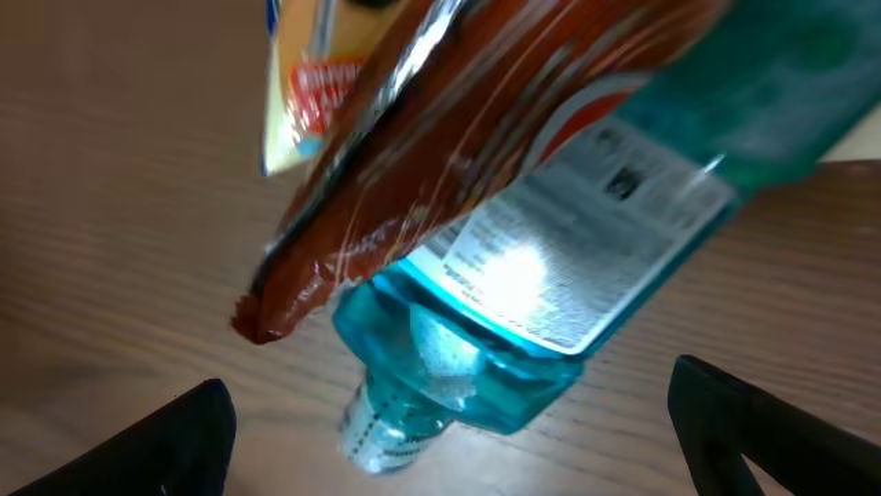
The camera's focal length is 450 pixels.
**Question:** Is the Listerine bottle near (x=478, y=323) more than 0.016 m from the gripper's fingertips in a straight line? Yes or no?
**Answer:** yes

**Question:** Looking at the picture, is the packet near (x=503, y=83) down or up from the Listerine bottle near (x=478, y=323)? Just say which.
**Answer:** up

**Question:** Is the gripper located right or left of the packet near (x=503, y=83) in the camera view?
**Answer:** left

